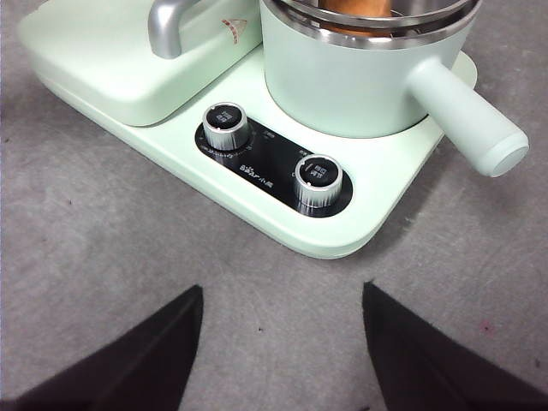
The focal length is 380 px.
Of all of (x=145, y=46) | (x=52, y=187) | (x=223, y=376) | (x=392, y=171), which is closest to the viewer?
(x=223, y=376)

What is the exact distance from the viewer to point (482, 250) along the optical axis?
313 mm

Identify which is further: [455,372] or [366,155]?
[366,155]

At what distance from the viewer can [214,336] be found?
0.276 metres

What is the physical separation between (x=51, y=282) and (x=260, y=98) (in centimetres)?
22.1

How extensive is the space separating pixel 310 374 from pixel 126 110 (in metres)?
0.235

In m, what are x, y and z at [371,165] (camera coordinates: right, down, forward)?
(0.068, -0.029, 0.290)

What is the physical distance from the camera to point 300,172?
26.4 centimetres

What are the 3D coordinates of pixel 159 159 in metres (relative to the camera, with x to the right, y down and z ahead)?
(-0.098, -0.036, 0.312)

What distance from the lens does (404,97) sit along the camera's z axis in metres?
0.271

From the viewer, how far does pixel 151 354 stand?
0.277 ft

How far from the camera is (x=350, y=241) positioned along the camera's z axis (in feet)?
0.842

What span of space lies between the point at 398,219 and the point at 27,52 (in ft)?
1.133

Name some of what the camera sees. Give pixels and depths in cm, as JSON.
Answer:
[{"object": "grey tabletop", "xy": [86, 240], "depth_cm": 31.8}, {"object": "steamer", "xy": [360, 77], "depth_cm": 25.5}]

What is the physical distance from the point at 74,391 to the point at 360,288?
24.9 centimetres

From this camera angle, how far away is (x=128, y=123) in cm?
30.7

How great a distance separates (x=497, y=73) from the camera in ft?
1.412

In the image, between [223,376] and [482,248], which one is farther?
[482,248]
